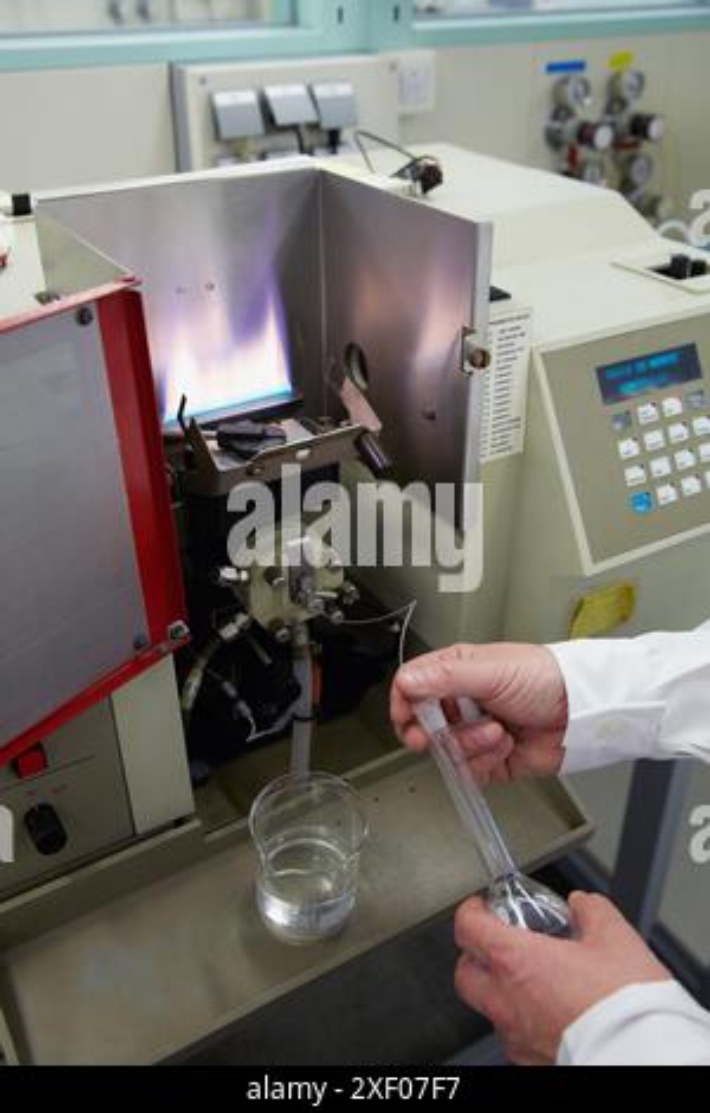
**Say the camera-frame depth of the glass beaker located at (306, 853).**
approx. 85.1 centimetres

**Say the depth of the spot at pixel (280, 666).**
approx. 83.2 centimetres

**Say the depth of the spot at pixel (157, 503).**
approx. 70.1 centimetres

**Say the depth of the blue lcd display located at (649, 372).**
approx. 87.4 centimetres

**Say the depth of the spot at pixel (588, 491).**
approx. 84.4 centimetres

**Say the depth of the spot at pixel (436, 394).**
approx. 82.2 centimetres

